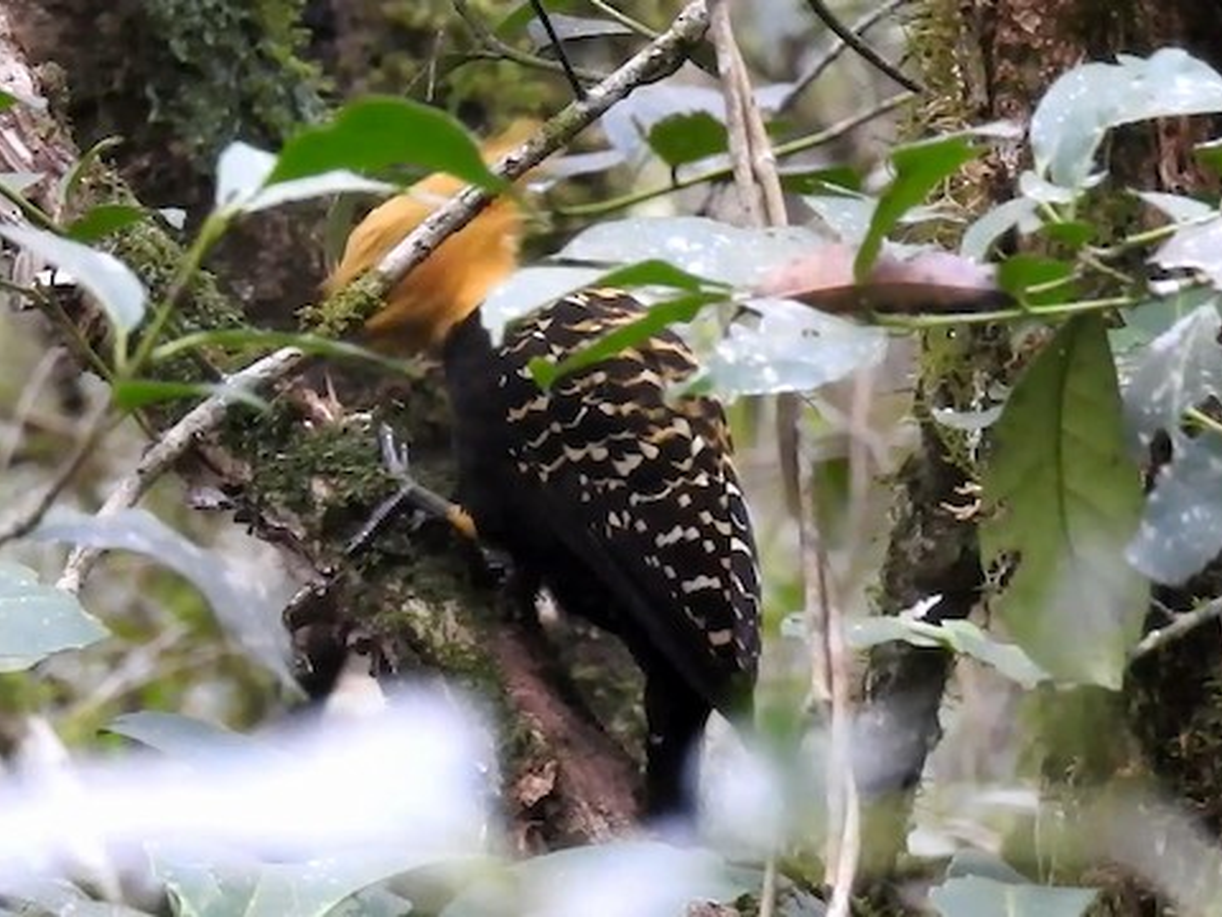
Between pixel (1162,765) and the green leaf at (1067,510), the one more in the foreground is the green leaf at (1067,510).
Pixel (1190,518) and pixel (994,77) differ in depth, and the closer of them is pixel (1190,518).
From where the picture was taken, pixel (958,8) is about 4.4 ft away.
